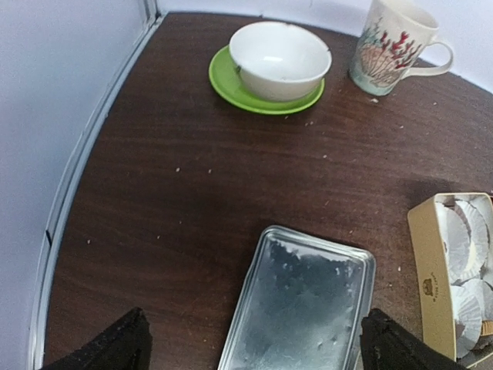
Distance from the jaw tips to the box @ column 439, row 325 along the approach axis? That'd be 5.9 centimeters.
right shift needed to reach the box @ column 439, row 325? Answer yes or no. Yes.
Determine if the lid is positioned left of the end effector. Answer yes or no. No.
Distance of the lid from the lens? Somewhere near 22.3 centimeters.
